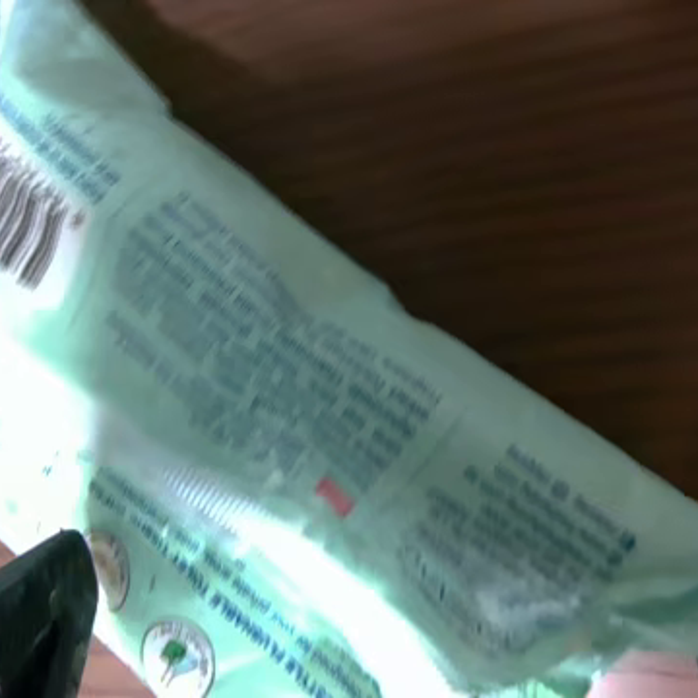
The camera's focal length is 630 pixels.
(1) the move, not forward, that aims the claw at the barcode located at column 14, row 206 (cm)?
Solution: Left 5 cm, up 5 cm.
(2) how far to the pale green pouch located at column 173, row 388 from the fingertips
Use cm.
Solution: 4 cm.
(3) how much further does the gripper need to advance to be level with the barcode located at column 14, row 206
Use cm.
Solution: 2 cm.
